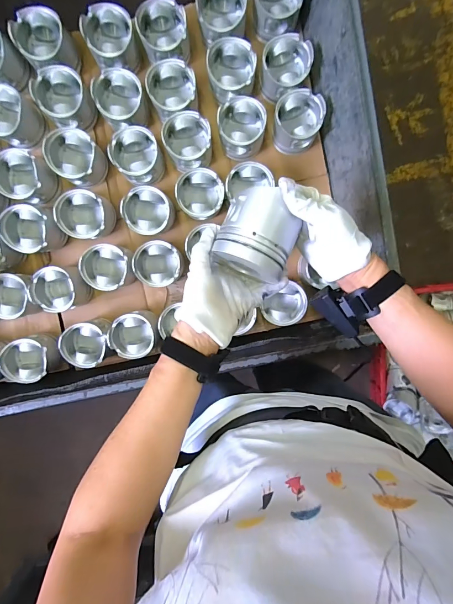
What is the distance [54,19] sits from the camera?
0.618 m

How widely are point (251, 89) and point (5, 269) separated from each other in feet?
2.094

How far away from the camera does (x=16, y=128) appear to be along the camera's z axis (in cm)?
62.9

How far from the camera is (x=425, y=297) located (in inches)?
43.74

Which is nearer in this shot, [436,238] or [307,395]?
[307,395]

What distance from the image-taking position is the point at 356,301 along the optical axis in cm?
38.4

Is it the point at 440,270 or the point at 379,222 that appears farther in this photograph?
the point at 440,270

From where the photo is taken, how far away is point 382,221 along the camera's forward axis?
550 millimetres

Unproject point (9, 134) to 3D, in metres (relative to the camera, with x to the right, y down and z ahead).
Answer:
(-0.413, -0.317, 0.629)

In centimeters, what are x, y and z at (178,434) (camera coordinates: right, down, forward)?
(-5.0, 13.9, 34.7)

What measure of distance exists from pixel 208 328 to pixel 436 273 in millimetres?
1191

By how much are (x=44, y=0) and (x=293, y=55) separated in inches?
19.23

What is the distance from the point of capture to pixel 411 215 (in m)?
1.250

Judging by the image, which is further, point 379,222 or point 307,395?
point 379,222

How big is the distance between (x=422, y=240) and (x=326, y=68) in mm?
857

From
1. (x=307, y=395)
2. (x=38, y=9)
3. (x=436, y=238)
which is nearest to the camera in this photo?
(x=307, y=395)

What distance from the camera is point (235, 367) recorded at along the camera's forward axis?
22.69 inches

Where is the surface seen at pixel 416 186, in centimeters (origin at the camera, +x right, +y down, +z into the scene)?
(69.9, -42.3, 121.6)

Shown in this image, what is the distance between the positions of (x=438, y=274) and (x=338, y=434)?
1165 mm

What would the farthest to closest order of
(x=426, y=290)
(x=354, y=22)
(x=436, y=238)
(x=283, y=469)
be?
(x=436, y=238) > (x=426, y=290) > (x=354, y=22) > (x=283, y=469)

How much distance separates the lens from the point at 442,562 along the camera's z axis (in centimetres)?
16.3

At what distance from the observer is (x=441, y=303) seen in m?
1.064

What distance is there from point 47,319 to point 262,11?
766mm
